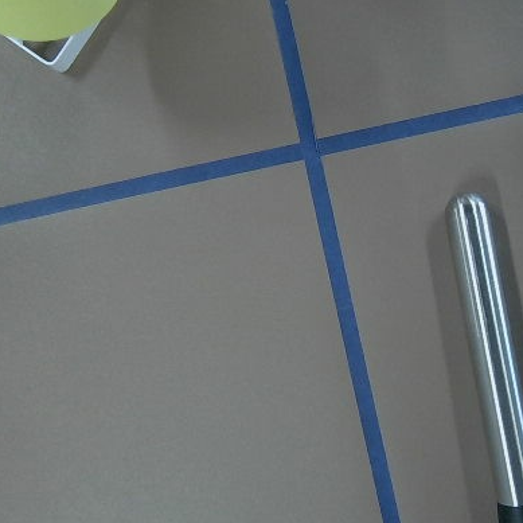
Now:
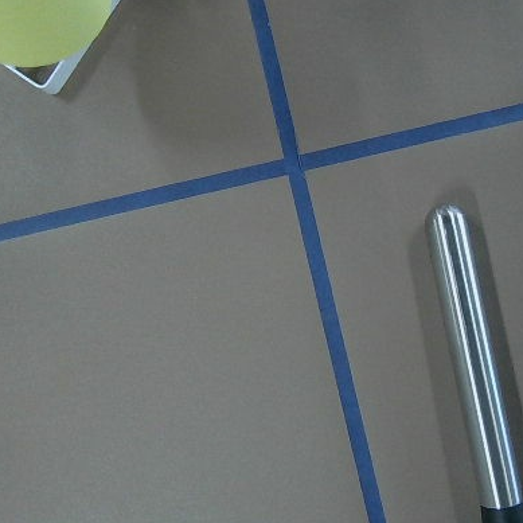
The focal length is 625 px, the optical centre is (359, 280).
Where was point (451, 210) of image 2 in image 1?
[472, 199]
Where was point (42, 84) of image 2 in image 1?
[50, 60]
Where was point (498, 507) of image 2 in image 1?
[515, 505]
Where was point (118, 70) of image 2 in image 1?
[130, 48]
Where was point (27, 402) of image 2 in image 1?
[32, 390]
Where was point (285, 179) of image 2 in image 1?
[301, 164]
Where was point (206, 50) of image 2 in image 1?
[221, 28]
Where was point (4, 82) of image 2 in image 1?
[11, 58]
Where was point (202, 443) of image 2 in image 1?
[212, 434]
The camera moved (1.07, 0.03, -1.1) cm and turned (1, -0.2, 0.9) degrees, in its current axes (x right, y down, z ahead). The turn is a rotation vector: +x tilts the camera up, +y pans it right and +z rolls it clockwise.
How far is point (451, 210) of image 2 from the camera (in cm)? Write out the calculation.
Same point in image 1: (472, 199)
Lens distortion: small
Corrected for the turn = (472, 199) rotated by (-1, 0.2, -0.9) degrees = (473, 208)
Disparity in x = 473 - 451 = 22 px
Pixels from centre = 473 - 359 = 114 px
Depth = (focal length * move right - pixels from centre * move ahead) / disparity = (625 * 1.07 - 114 * (-1.1)) / 22 = (668.75 - (-125.4)) / 22 = 794.15 / 22 = 36.1 cm
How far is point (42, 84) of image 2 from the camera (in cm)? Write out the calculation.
Same point in image 1: (50, 60)
Lens distortion: small
Corrected for the turn = (50, 60) rotated by (-1, 0.2, -0.9) degrees = (51, 77)
Disparity in x = 51 - 42 = 9 px, too small to triangulate
Depth: about 35.9 cm
